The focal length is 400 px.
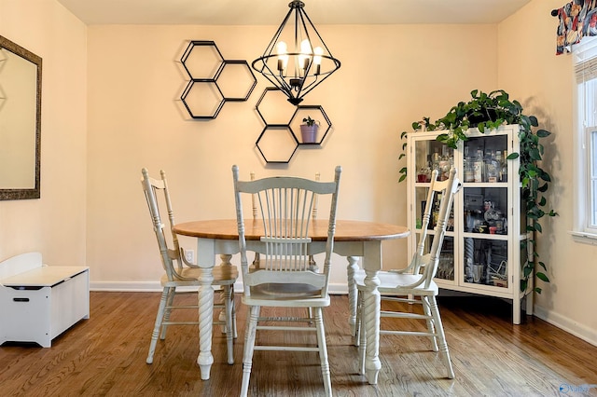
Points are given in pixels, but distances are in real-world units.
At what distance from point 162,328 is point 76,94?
2.21 metres

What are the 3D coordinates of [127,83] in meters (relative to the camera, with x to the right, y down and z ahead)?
(-1.54, -1.03, 3.55)

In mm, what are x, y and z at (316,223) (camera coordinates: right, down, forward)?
(109, 148, 2371)

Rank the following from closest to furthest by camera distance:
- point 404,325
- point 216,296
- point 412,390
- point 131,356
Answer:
point 412,390 → point 131,356 → point 404,325 → point 216,296

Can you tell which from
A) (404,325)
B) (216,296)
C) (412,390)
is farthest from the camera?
(216,296)

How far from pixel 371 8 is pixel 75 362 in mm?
3229

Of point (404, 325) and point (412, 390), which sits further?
point (404, 325)

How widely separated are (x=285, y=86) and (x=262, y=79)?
1208 millimetres

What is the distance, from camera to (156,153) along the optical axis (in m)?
3.56

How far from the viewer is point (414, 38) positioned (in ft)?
11.7

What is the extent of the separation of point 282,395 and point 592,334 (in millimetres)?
1989

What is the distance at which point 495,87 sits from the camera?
3545 millimetres

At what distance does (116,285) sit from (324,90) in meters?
2.57

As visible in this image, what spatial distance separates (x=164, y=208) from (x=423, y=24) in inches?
112

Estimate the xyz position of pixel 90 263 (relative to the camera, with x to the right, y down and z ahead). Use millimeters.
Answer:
(-1885, 586, 3576)

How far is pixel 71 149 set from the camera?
3.33m

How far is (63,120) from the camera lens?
10.6 ft

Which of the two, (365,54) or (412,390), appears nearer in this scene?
(412,390)

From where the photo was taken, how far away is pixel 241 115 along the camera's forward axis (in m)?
3.54

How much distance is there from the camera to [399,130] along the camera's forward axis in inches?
140

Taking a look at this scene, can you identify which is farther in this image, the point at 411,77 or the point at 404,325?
the point at 411,77

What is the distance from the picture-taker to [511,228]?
2.82 metres

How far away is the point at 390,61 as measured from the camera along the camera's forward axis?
3.56m
